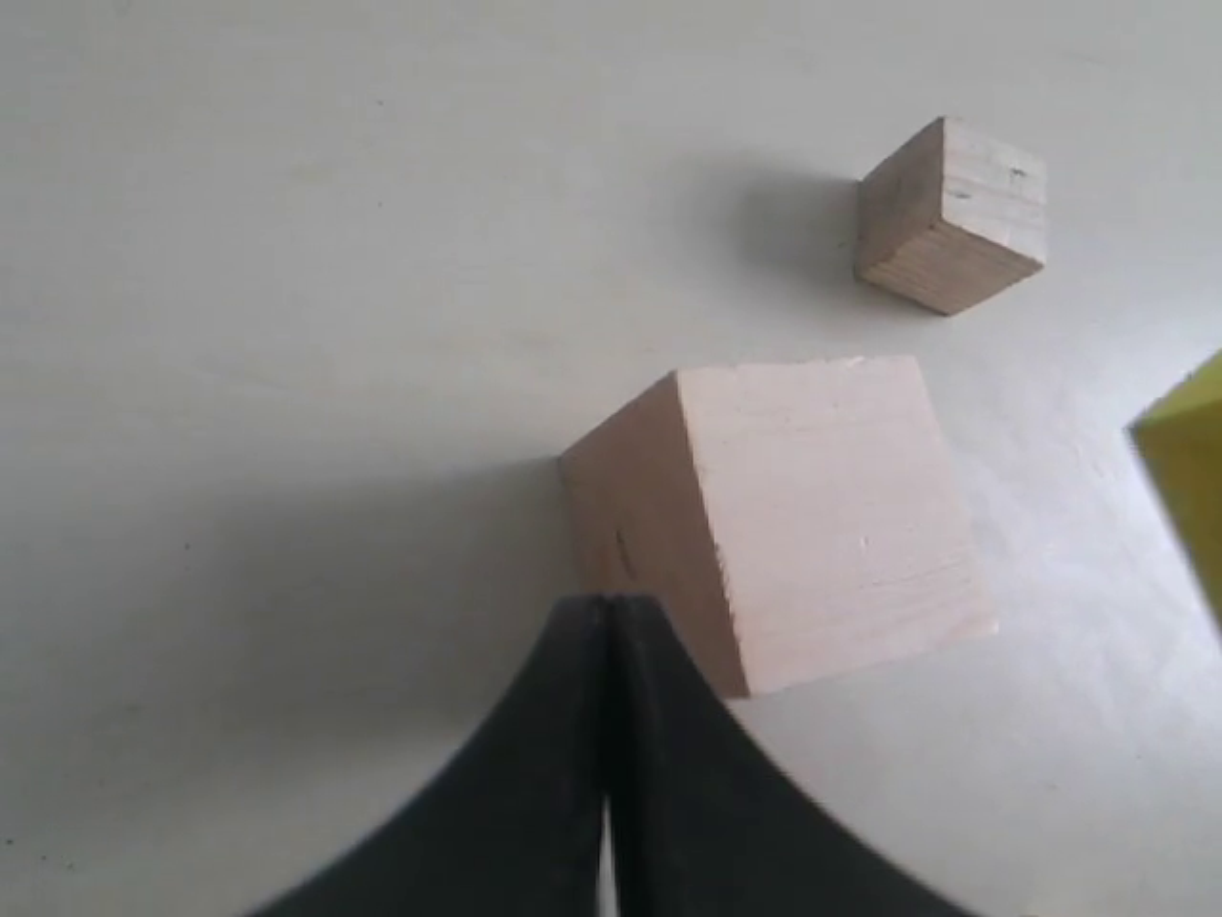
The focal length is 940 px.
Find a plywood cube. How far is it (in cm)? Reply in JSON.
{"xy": [778, 501], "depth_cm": 23.0}
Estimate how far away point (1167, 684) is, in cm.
37.7
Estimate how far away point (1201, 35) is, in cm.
54.6
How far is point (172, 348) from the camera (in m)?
0.261
